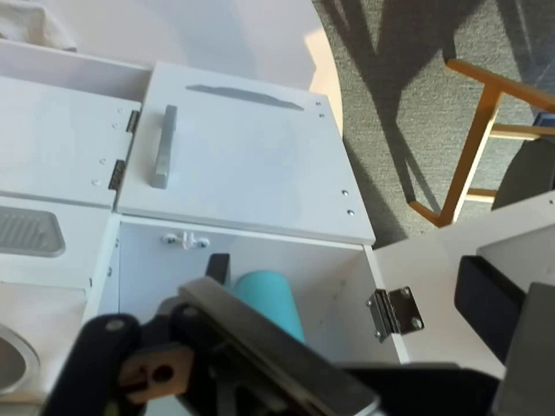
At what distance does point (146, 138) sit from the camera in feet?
1.468

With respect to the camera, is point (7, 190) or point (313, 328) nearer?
point (7, 190)

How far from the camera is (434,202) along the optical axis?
1.805 m

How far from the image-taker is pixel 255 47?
614 millimetres

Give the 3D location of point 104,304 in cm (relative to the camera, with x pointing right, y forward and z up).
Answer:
(-14.2, 34.3, -7.9)

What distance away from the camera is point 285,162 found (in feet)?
1.579

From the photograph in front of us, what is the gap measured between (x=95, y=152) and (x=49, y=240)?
118 millimetres

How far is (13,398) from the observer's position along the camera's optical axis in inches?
16.14

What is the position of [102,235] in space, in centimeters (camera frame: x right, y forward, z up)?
(-14.3, 34.2, -2.2)

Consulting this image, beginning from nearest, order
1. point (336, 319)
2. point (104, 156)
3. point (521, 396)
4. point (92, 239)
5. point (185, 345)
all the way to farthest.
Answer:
point (521, 396) < point (185, 345) < point (92, 239) < point (104, 156) < point (336, 319)

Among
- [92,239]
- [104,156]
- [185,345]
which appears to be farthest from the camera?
[104,156]

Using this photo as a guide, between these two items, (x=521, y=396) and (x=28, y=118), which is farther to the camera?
(x=28, y=118)

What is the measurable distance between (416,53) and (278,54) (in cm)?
92.5

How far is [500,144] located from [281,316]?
5.078 ft

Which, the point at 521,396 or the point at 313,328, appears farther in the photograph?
the point at 313,328

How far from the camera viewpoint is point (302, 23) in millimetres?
604

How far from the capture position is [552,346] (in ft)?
0.309

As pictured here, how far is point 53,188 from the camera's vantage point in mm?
363

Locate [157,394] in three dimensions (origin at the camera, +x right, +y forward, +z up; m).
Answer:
(-0.031, 0.109, -0.049)

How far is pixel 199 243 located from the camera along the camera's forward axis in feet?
1.306

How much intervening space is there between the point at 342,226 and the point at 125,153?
0.758 ft

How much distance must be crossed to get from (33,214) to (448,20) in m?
1.348
